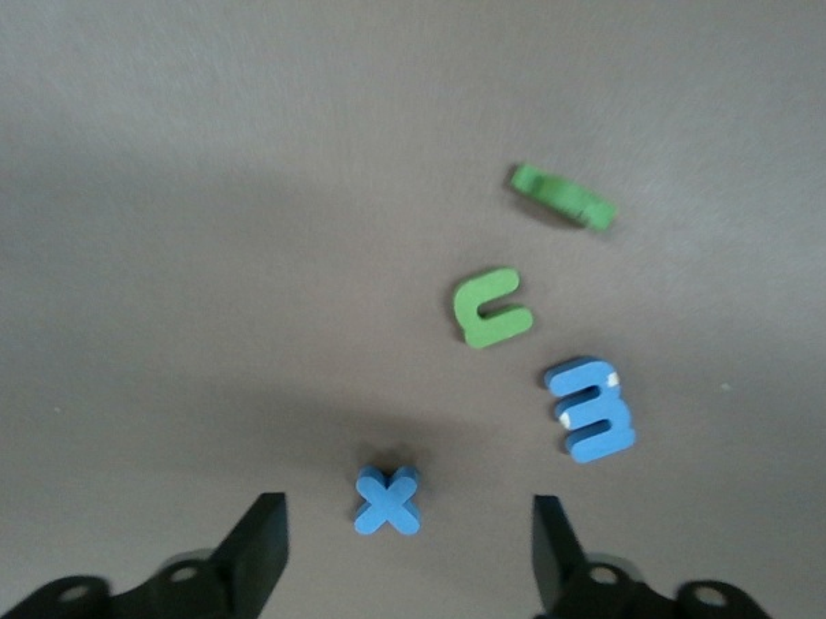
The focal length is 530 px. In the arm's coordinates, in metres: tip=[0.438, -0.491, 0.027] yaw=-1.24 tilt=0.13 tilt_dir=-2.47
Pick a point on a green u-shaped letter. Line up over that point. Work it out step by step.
Green u-shaped letter: pixel (469, 305)
Going straight down, the gripper lands at: (410, 489)
Error right in the picture: about 0.022 m
Error up in the picture: about 0.067 m
Picture right, in the arm's axes = (cos(yaw), sin(yaw)) = (cos(-1.24), sin(-1.24)) = (0.325, -0.946)
Picture up, in the arm's axes = (-sin(yaw), cos(yaw)) = (0.946, 0.325)
Move = error right * picture right + error up * picture up = 0.022 * (0.325, -0.946) + 0.067 * (0.946, 0.325) = (0.071, 0.001) m
Target = tip + move = (0.438, -0.491) + (0.071, 0.001) = (0.509, -0.490) m
Length of the move = sqrt(0.071^2 + 0.001^2) = 0.071 m
Lined up to begin with (within 0.02 m)? 0.071 >= 0.02, so no
